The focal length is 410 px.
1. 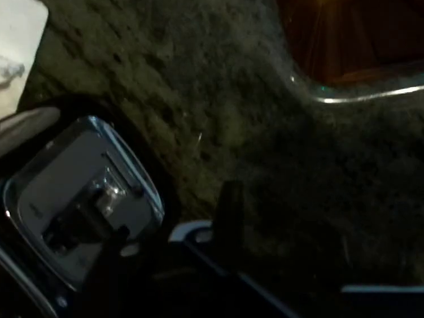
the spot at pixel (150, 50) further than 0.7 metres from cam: Nope.
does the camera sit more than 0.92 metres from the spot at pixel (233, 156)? Nope.
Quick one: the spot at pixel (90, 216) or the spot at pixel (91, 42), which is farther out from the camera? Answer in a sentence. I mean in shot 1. Between the spot at pixel (90, 216) and the spot at pixel (91, 42), the one that lies farther from the camera is the spot at pixel (91, 42).
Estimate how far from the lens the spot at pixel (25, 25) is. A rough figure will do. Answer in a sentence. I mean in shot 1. From the lens, the spot at pixel (25, 25) is about 0.43 metres away.
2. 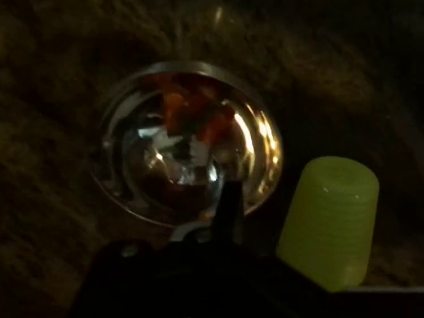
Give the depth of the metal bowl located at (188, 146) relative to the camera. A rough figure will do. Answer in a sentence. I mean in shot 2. The depth of the metal bowl located at (188, 146) is 0.29 metres.
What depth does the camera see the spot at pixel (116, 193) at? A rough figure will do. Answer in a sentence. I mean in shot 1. Along the camera's viewing axis, the spot at pixel (116, 193) is 0.40 metres out.
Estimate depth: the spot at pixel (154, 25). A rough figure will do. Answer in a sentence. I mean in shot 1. The scene depth at the spot at pixel (154, 25) is 0.40 metres.
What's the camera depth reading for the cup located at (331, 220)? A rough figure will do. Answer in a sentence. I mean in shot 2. The distance from the camera to the cup located at (331, 220) is 0.28 metres.
